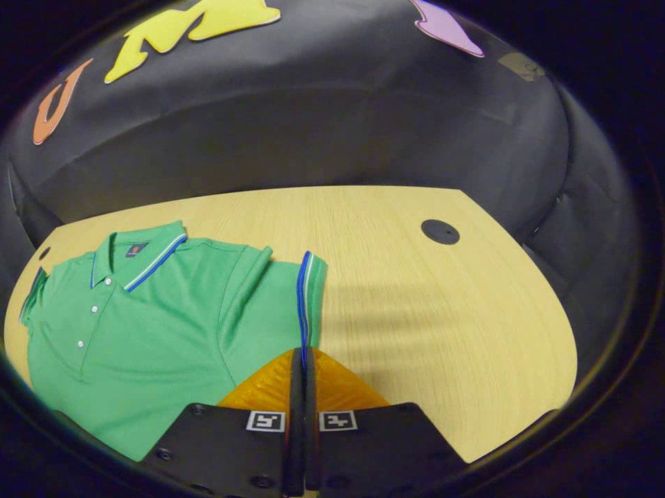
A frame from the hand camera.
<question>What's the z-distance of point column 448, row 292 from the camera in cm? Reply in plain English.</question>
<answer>Maybe 18.8 cm.</answer>
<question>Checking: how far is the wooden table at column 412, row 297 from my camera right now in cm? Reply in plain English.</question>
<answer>18.4 cm or so.</answer>
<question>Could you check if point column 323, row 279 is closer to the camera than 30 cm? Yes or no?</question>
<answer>yes</answer>
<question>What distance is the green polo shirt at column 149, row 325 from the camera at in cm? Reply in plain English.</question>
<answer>Roughly 13.3 cm.</answer>
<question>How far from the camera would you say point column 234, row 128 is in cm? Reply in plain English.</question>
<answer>That's 26.2 cm.</answer>
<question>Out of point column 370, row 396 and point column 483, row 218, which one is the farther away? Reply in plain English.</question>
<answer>Probably point column 483, row 218.</answer>
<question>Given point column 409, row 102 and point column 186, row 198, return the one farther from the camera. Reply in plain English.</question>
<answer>point column 186, row 198</answer>
